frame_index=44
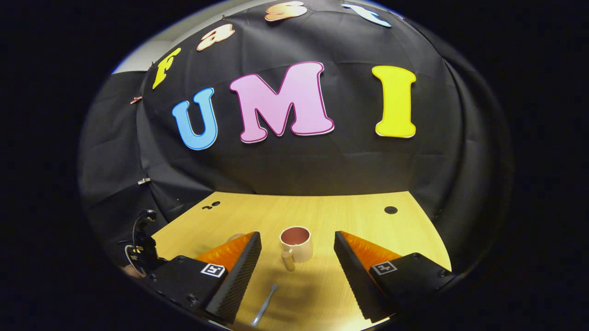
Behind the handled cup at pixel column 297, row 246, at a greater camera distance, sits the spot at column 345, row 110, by 0.162 m.
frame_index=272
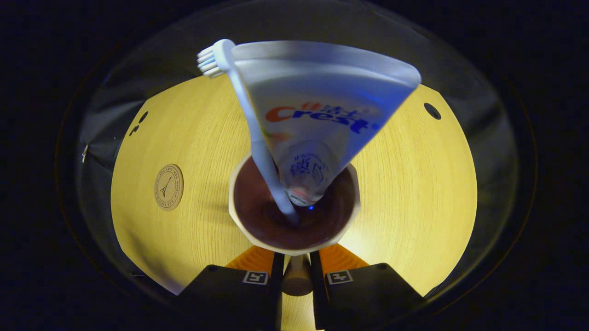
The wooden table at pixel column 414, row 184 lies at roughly 0.163 m from the camera.
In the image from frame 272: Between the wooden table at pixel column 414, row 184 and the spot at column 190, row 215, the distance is 0.332 m.
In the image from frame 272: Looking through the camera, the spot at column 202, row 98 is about 0.238 m away.
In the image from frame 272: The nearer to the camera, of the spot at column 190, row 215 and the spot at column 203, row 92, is the spot at column 190, row 215.
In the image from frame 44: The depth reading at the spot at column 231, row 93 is 0.472 m.
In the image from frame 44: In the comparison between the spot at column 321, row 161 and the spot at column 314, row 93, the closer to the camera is the spot at column 314, row 93.
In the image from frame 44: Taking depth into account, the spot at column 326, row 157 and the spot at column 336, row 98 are 0.251 m apart.
